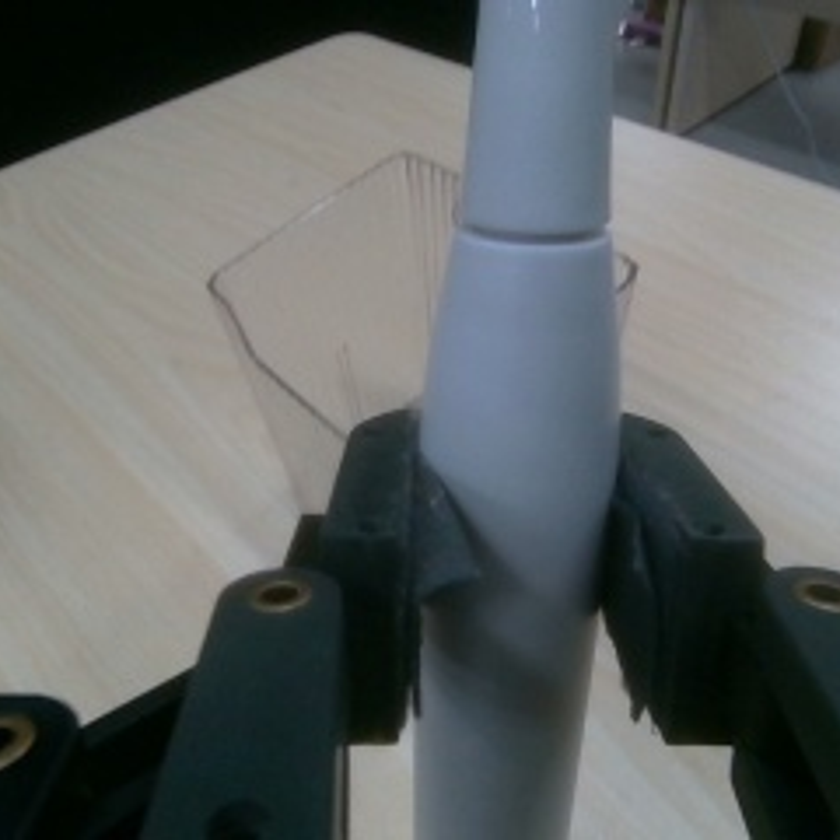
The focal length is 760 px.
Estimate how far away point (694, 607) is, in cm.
7.4
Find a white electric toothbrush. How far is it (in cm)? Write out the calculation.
Location: (523, 362)
Edge pixels: (421, 418), (617, 421)
Apparent size = √((617 − 421)² + (421 − 418)²) = 196 px
True size ≈ 2.3 cm
Distance from the camera = focal length × true size ÷ apparent size = 760 × 2.3 ÷ 196 = 8.9 cm
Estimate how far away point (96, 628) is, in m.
0.28
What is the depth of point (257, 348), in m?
0.28
